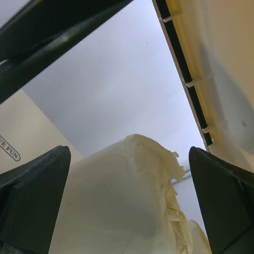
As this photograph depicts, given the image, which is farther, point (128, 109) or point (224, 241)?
point (128, 109)

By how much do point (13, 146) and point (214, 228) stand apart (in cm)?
19.1

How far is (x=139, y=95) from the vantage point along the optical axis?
0.448m

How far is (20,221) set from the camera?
0.263ft

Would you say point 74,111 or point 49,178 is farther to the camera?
point 74,111

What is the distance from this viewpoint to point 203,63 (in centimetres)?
23.2

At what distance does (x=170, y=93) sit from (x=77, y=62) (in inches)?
8.28

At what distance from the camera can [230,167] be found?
104 millimetres

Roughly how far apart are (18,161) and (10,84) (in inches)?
4.56

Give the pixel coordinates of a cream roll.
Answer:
(117,211)

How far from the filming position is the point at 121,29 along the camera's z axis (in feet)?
1.129

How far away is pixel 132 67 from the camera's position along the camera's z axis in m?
0.399

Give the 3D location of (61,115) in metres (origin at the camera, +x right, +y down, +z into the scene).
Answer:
(-0.137, -0.024, 0.436)

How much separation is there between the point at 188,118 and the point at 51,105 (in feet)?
1.070

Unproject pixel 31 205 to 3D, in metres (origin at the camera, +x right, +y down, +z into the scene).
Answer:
(-0.041, 0.034, 0.090)

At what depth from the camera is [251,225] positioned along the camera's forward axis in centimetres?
7.7

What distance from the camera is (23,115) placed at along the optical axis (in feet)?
0.815

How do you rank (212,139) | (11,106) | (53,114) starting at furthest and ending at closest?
(53,114)
(212,139)
(11,106)
